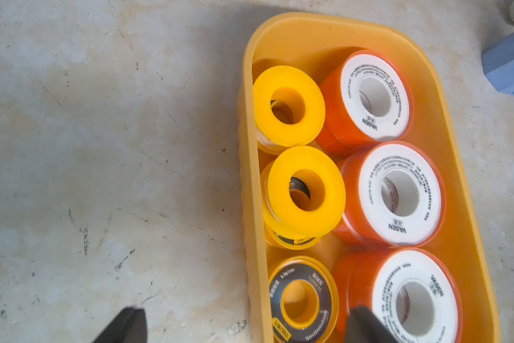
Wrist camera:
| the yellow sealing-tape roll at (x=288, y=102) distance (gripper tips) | 16.7 centimetres |
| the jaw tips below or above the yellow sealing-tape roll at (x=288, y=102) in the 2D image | below |
